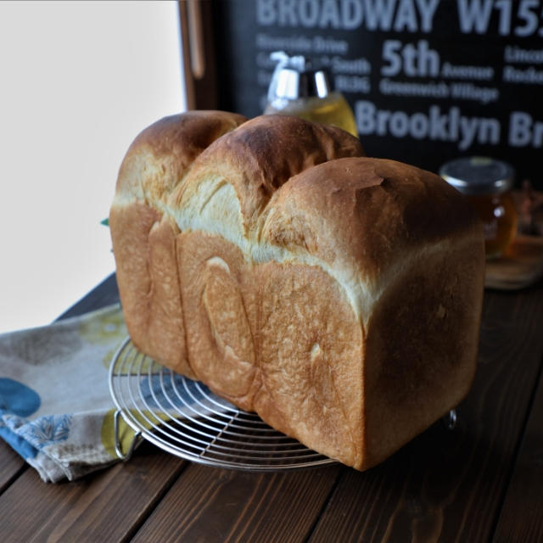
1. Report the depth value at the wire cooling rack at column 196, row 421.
680 millimetres
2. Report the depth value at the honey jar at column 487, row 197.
864 millimetres
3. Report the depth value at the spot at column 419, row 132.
1077 millimetres
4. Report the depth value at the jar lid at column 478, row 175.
875 millimetres
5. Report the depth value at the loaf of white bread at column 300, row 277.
618 millimetres
